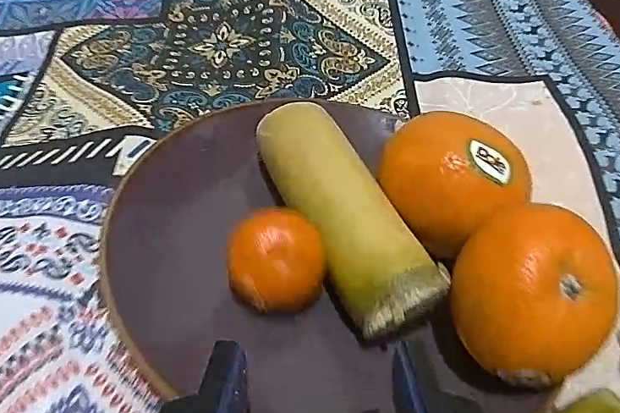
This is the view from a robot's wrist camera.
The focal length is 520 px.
Q: In a mirror-image copy of this picture, where would the large orange @ x=534, y=294 be relative to the small mandarin @ x=277, y=258: left or right?
A: Left
Q: Along the camera's left-right direction, which way would the large orange @ x=534, y=294 have to move to get farther from the small mandarin @ x=277, y=258: left or right?
A: Right
Q: If the robot was trying to centre the dark purple plate @ x=178, y=220, did its aim overshoot to the left?
A: No
